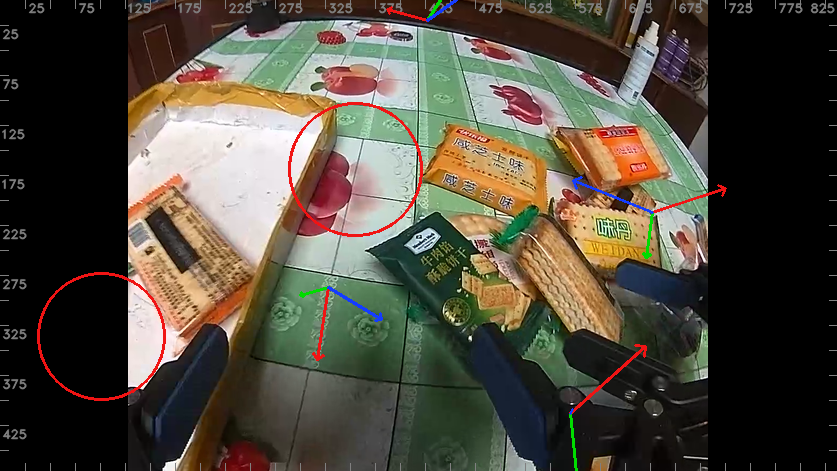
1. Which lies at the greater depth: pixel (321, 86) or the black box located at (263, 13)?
black box located at (263, 13)
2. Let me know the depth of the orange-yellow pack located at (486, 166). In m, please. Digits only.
0.245
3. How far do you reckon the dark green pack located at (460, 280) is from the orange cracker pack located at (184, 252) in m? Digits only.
0.152
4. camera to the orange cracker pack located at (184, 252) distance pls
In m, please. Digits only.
0.151
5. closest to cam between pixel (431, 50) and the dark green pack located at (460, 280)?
dark green pack located at (460, 280)
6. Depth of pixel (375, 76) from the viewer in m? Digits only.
0.355
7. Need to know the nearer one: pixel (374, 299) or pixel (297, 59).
pixel (374, 299)
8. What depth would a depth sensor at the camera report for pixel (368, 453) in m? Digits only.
0.133
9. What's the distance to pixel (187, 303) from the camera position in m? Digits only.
0.135
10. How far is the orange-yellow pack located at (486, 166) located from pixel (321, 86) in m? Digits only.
0.205
